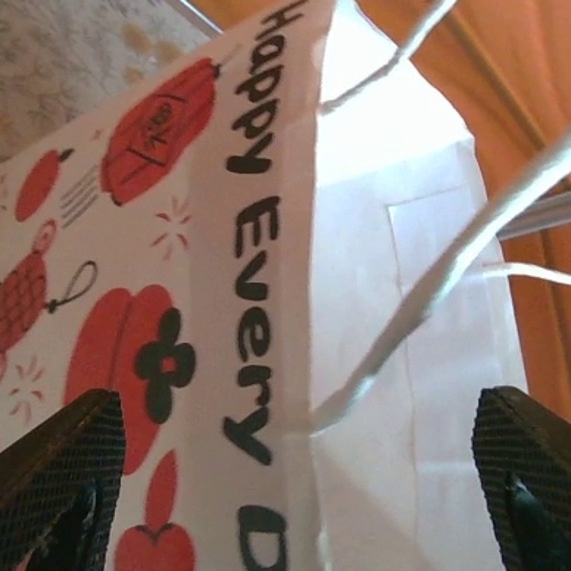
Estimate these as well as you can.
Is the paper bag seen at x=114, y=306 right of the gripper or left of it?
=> left
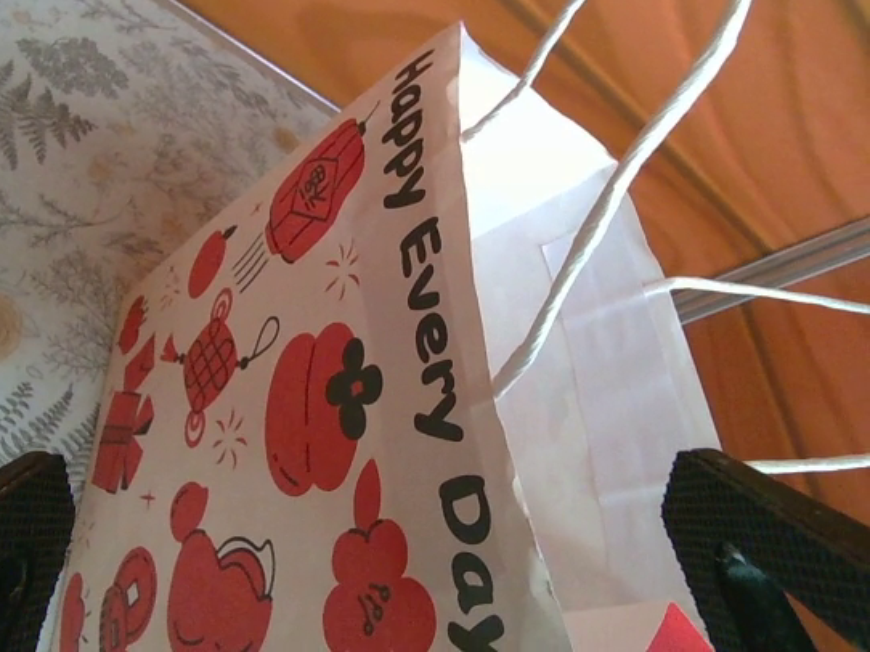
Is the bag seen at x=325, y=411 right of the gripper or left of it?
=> left
